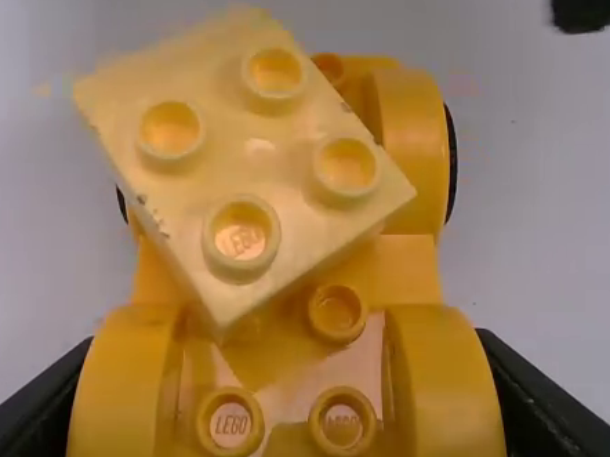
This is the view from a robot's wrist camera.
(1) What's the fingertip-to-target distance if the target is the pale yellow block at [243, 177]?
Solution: 1.6 inches.
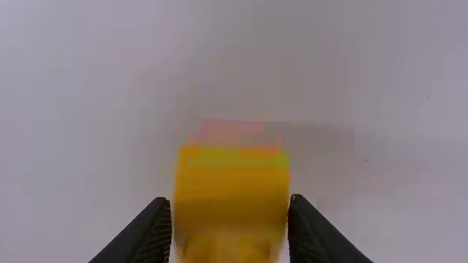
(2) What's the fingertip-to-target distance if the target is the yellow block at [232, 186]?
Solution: 0.4 inches.
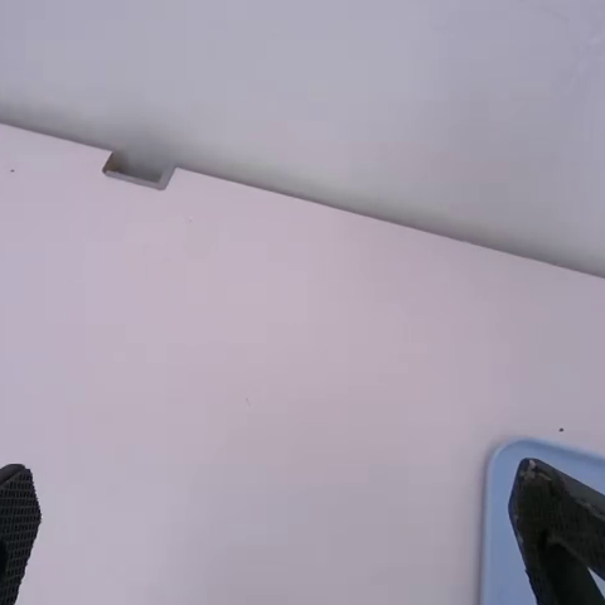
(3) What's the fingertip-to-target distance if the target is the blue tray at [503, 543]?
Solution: 12.9 inches.
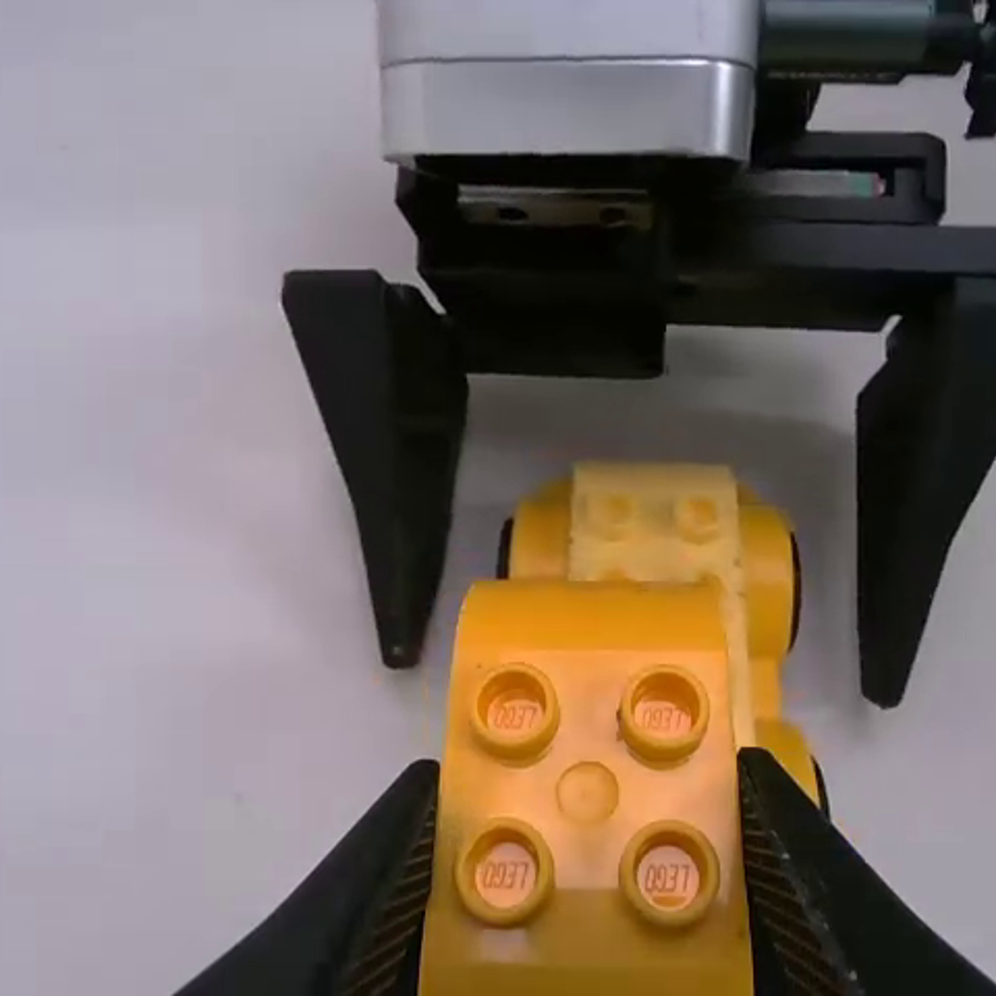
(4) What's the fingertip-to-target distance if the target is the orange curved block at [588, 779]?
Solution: 0.5 inches.
